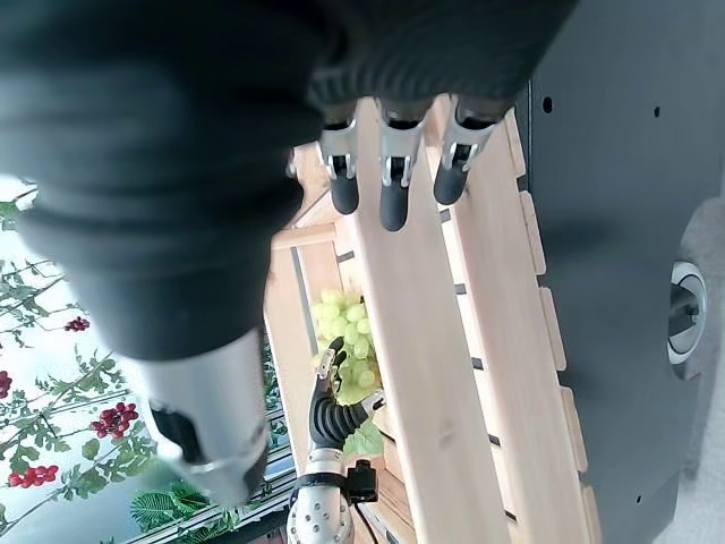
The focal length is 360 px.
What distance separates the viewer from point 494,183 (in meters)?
0.216

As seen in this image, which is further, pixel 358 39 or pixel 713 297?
pixel 713 297

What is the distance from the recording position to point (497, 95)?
83 mm

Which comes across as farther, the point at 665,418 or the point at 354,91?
the point at 665,418

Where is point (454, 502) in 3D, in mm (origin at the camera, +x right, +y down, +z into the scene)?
(55, 107, 181)

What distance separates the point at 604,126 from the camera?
28.0 cm

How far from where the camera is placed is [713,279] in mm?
474

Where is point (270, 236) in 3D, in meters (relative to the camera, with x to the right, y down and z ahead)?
(-0.013, -0.009, 0.060)

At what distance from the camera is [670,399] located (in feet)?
1.387

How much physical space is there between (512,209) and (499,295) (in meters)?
0.056

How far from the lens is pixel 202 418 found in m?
0.069

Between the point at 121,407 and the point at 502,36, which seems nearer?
the point at 502,36

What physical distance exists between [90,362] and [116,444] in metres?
0.248

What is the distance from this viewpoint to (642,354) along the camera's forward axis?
1.217 ft

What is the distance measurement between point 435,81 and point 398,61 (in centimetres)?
1.2

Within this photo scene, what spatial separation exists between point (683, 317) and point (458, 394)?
41.9 centimetres

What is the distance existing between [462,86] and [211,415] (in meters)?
0.085

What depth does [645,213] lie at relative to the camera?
330 mm

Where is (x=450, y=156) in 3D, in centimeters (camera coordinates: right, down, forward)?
(4.2, -5.3, 14.2)

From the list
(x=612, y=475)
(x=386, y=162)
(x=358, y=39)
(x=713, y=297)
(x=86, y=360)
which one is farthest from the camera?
(x=86, y=360)

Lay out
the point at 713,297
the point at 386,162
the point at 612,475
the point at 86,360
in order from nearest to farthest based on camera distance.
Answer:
the point at 386,162 → the point at 612,475 → the point at 713,297 → the point at 86,360

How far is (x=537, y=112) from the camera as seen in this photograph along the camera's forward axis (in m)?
0.243

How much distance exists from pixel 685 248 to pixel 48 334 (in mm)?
1338
